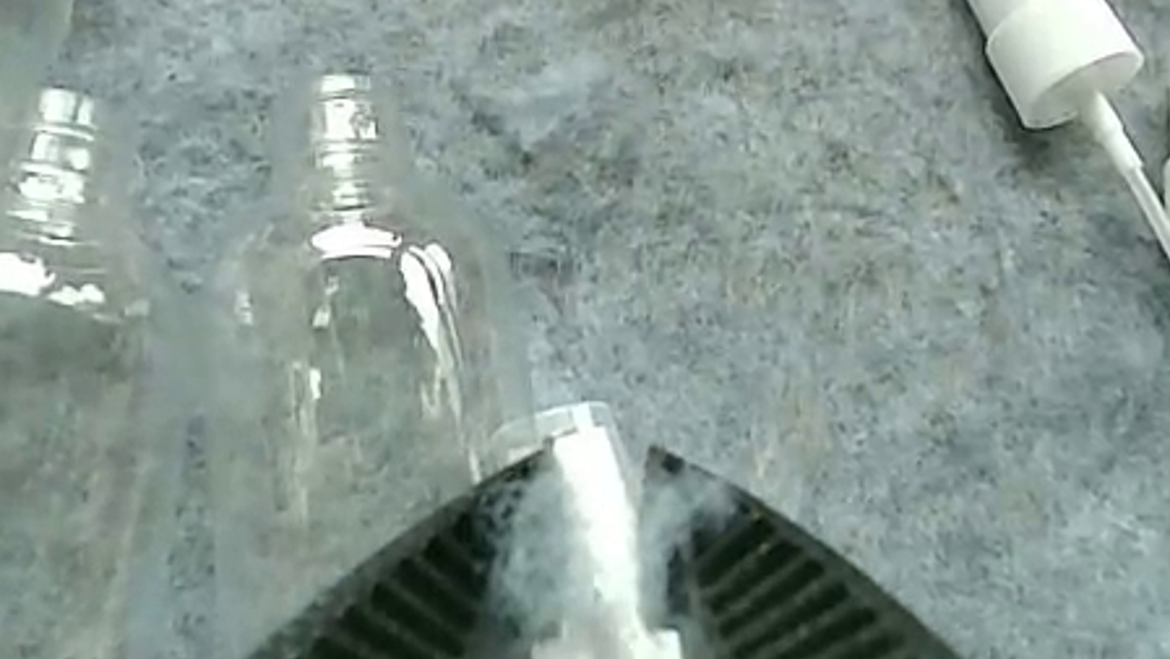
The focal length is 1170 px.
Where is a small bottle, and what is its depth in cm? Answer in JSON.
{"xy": [368, 339], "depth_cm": 17.8}
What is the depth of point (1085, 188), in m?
0.224
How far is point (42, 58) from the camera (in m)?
0.182
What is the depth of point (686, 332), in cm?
19.3
